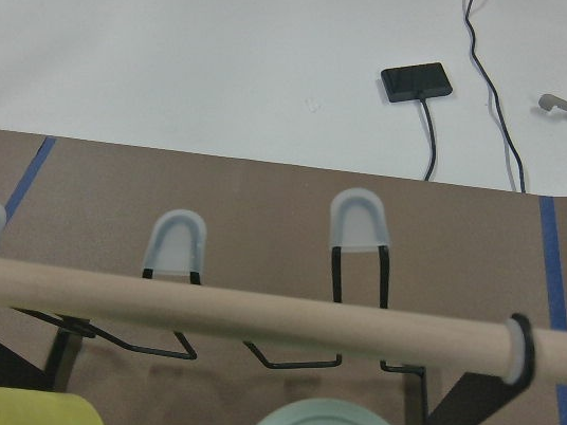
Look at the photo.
Query: Between the wooden rod at (248, 314) and the spot at pixel (298, 204), how much farther out is the latter, in metres? Answer in JSON.
Result: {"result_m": 0.24}
Query: How far away from the viewer does the spot at pixel (254, 373) sit, in metres? Answer in JSON.
Result: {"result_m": 0.30}
Query: Give me the range from the camera to the spot at pixel (329, 41). (Unit: metres) Answer in JSON.
Result: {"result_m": 0.63}
Query: whats closer to the camera the spot at pixel (413, 398) or the spot at pixel (297, 300)
Answer in JSON.
Result: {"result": "spot at pixel (297, 300)"}
Query: What's the camera's distance to the spot at pixel (432, 198), in metres? Answer in JSON.
Result: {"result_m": 0.36}
Query: the depth at the spot at pixel (196, 128), in metres? Answer in JSON.
Result: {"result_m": 0.56}
Query: distance the spot at pixel (432, 198) and the wooden rod at (248, 314)
(Unit: metres) Answer in JSON.
Result: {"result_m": 0.26}
Query: What's the as-the-crow-flies distance from the spot at pixel (196, 128) to the spot at pixel (297, 300), in metres? Answer in JSON.
Result: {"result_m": 0.46}
